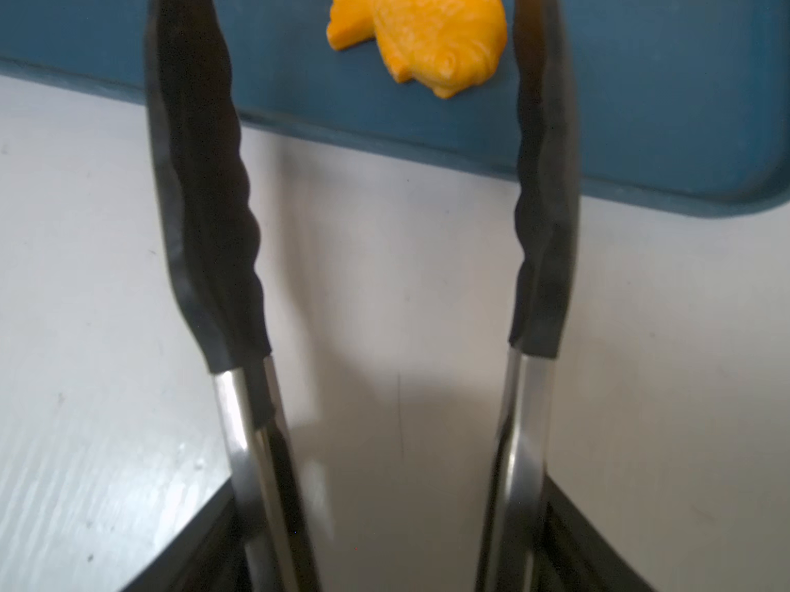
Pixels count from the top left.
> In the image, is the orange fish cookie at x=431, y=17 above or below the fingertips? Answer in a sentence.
The orange fish cookie at x=431, y=17 appears above the fingertips in the image.
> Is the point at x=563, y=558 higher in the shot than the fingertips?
No.
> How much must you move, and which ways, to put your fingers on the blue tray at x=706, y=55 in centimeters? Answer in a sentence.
The three-part move needed to put the fingertips on the blue tray at x=706, y=55 is 11.6cm right, 9.9cm up and 8.4cm forward.
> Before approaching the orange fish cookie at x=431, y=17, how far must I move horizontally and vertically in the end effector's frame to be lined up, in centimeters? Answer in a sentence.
To center the orange fish cookie at x=431, y=17 on the tool axis, the gripper moves 1.4cm right and 10.7cm up.
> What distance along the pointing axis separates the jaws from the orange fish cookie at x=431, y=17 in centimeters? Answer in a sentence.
Along the tool axis, the orange fish cookie at x=431, y=17 sits beyond the tool tip by 6.8cm.
